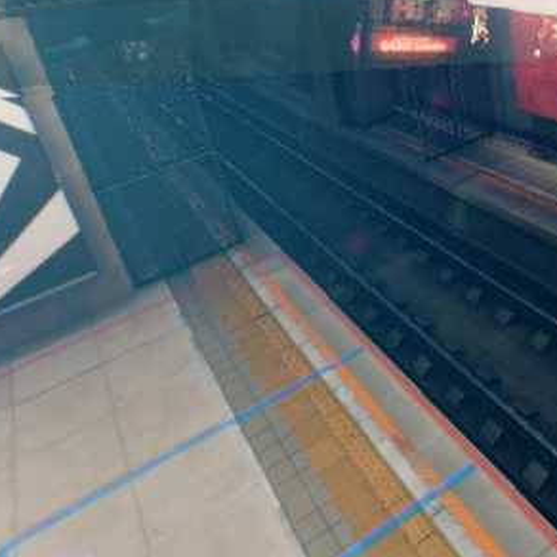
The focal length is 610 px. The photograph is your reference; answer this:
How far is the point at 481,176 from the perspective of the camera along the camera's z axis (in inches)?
574

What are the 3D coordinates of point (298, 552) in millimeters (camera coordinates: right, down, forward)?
(360, 3177, 8173)

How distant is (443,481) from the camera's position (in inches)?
323

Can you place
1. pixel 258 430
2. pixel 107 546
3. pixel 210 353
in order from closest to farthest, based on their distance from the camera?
pixel 107 546, pixel 258 430, pixel 210 353

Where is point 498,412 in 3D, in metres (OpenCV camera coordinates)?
(3.66, 2.17, 10.08)

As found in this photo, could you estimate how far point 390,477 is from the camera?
8520 millimetres

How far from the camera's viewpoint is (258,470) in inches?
370

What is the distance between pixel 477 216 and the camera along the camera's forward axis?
1421 centimetres

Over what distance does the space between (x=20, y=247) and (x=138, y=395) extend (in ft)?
11.6

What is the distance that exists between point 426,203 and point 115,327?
318 inches

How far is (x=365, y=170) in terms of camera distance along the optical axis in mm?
19024

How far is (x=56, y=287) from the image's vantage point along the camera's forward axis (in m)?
12.9

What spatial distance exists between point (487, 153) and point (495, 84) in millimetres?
1991

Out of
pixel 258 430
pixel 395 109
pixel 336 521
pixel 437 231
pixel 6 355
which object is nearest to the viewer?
pixel 336 521

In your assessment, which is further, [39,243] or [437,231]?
[437,231]

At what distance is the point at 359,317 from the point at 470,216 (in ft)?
12.6

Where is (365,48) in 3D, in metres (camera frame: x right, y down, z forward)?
(2.73, -7.29, 18.28)

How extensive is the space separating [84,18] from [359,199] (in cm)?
1440

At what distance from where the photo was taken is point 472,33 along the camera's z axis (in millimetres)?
15394

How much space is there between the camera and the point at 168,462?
33.0 ft

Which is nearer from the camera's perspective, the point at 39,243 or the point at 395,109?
the point at 39,243

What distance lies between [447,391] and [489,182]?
5857 millimetres

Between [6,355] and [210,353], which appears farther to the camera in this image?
[6,355]
